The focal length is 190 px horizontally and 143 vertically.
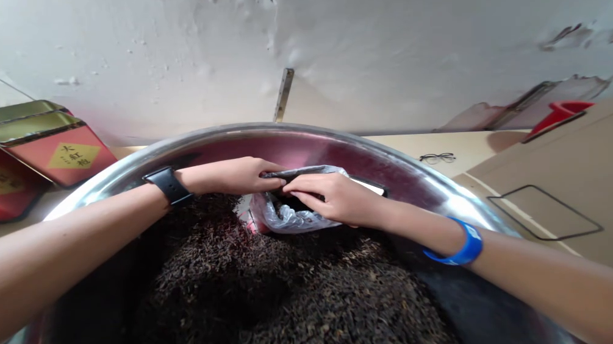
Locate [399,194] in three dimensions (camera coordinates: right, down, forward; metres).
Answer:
(0.182, 0.059, 0.443)

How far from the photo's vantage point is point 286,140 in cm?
43.5

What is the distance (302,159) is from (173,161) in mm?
297

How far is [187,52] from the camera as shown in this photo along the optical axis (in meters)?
0.36

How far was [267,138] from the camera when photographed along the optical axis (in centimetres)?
41.2

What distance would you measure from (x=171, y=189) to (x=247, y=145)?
0.25m

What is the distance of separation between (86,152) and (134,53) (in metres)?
0.32

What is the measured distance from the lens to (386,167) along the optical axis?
44.0 centimetres

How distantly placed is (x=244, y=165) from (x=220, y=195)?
0.23 meters

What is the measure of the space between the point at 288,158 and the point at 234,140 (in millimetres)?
156

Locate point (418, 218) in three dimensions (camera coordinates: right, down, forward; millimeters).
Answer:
(115, 64, 240)

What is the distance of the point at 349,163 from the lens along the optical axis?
0.48m

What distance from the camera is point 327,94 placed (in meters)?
0.61

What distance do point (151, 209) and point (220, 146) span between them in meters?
0.24

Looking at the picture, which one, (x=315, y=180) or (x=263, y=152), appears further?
(x=263, y=152)

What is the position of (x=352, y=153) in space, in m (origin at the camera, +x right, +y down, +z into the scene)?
(0.102, -0.057, 0.468)

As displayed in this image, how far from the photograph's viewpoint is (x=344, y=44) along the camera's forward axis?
488 millimetres

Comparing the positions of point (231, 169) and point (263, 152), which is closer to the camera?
point (231, 169)

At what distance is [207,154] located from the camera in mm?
361

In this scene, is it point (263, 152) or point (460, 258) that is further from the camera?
point (263, 152)

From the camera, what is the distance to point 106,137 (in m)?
0.48
